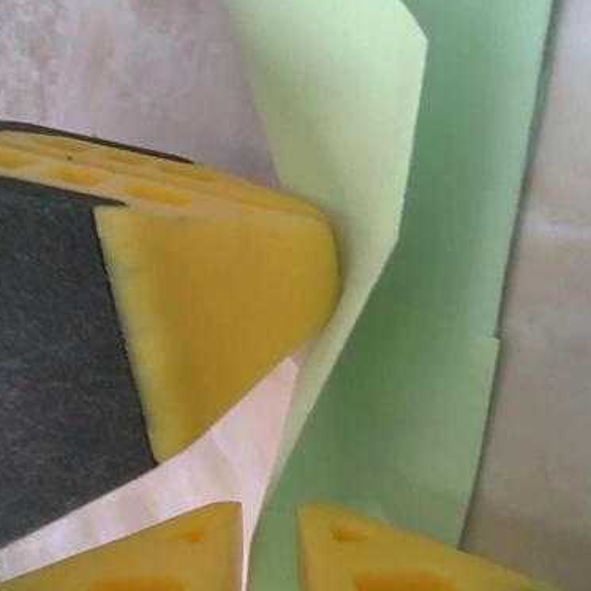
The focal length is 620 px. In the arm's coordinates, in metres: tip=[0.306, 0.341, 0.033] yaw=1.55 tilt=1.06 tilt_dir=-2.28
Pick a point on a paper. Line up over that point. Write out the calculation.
Paper: pixel (457, 147)
Going straight down, the gripper lands at: (271, 530)
Offset right in the picture: about 0.023 m
Offset up in the picture: about 0.056 m
Picture right, in the arm's axes = (cos(yaw), sin(yaw)) = (cos(1.55), sin(1.55)) = (0.021, 1.000)
Picture up, in the arm's axes = (-sin(yaw), cos(yaw)) = (-1.000, 0.021)
Move = offset right * picture right + offset up * picture up = 0.023 * (0.021, 1.000) + 0.056 * (-1.000, 0.021) = (-0.056, 0.024) m
Goal = tip + move = (0.306, 0.341) + (-0.056, 0.024) = (0.250, 0.365) m
Distance to move = sqrt((-0.056)^2 + 0.024^2) = 0.061 m
Already lined up (within 0.02 m)? 0.061 >= 0.02, so no
